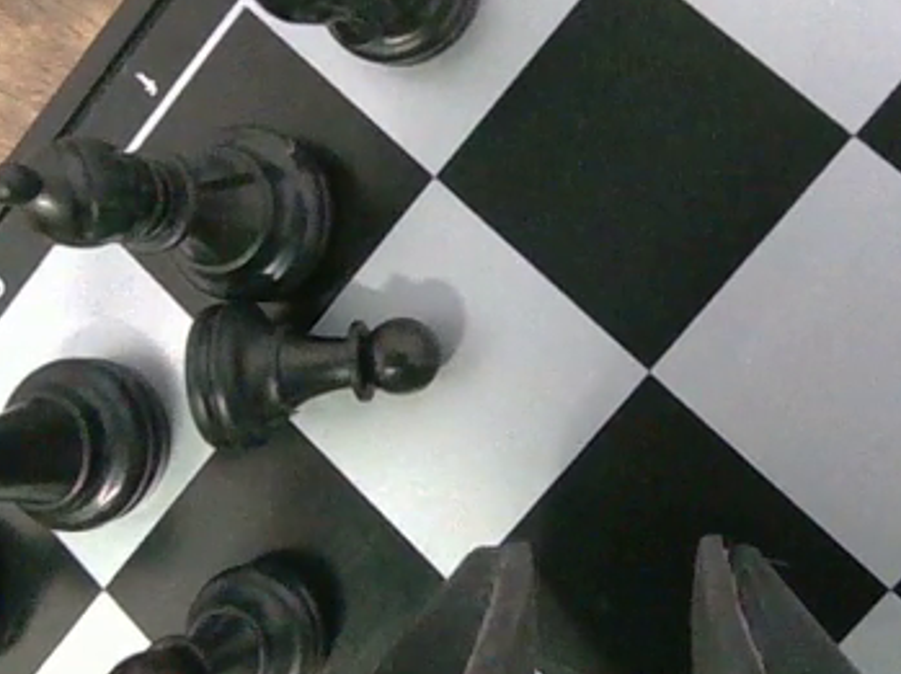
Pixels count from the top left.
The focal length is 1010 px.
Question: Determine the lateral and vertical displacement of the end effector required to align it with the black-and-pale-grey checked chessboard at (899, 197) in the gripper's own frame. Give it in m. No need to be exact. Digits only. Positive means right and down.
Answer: 0.03, -0.03

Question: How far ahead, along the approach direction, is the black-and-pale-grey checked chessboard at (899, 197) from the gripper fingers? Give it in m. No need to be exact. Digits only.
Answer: 0.02

